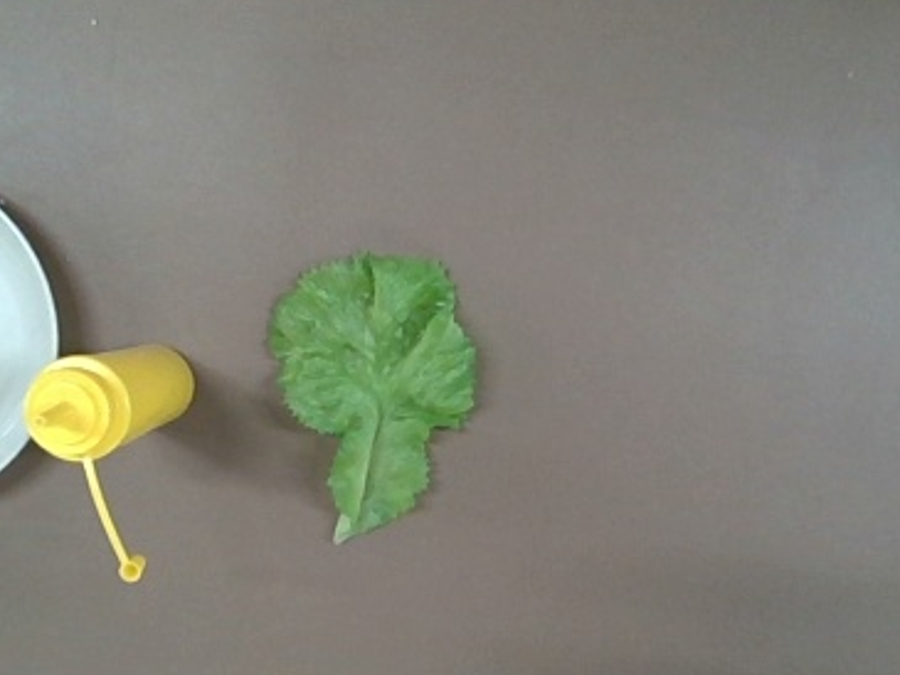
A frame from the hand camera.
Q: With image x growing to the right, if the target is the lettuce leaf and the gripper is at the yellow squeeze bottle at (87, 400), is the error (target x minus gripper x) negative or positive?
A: positive
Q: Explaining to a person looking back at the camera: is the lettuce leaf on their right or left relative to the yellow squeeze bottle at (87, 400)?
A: left
